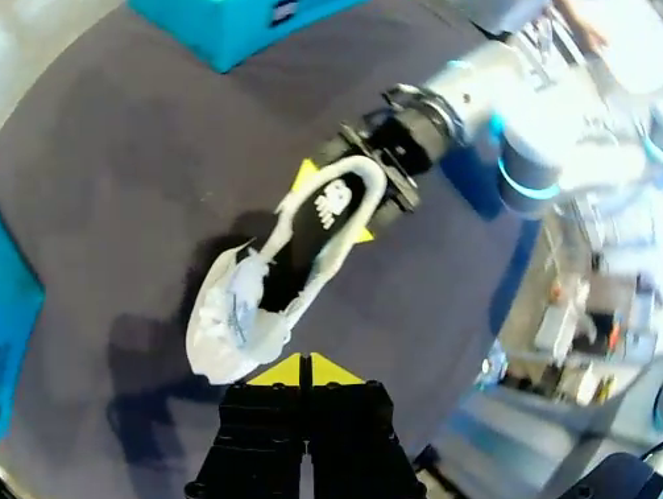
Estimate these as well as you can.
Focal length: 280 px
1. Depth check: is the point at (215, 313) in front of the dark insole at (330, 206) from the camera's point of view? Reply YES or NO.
YES.
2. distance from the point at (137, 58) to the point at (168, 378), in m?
Around 0.468m.
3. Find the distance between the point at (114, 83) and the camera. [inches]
Around 10.3in.
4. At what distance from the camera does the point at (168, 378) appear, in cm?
Around 28.2cm.
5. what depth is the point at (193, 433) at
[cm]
Around 28.5cm.
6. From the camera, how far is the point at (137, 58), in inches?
Around 10.8in.
